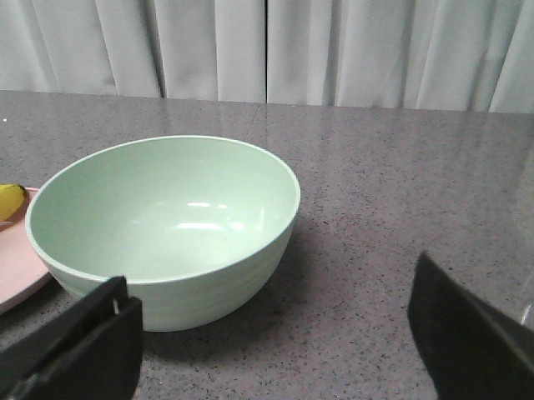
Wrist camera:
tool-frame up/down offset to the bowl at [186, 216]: down by 0.097 m
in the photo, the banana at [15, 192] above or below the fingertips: above
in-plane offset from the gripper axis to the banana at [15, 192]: left by 0.268 m / down by 0.084 m
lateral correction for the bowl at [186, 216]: left
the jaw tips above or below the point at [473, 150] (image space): below
